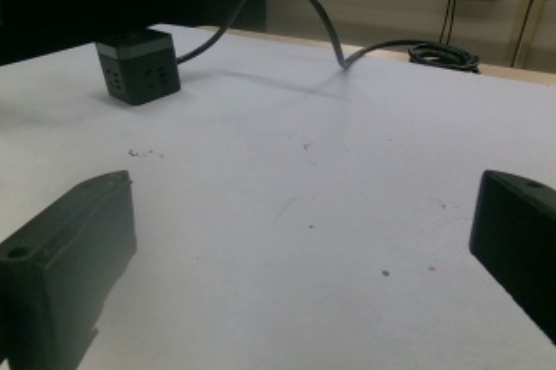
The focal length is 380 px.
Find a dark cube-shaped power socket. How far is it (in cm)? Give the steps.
Pixel: (138, 65)
Endpoints: (104, 76), (174, 58)
Apparent span = sqrt((174 - 104)**2 + (76 - 58)**2) = 72 px
True span ~ 6.9 cm
Depth = focal length * true span / apparent span = 380 * 6.9 / 72 = 36.4 cm
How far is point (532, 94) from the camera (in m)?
0.336
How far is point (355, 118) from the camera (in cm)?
31.4
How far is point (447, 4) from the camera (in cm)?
134.5
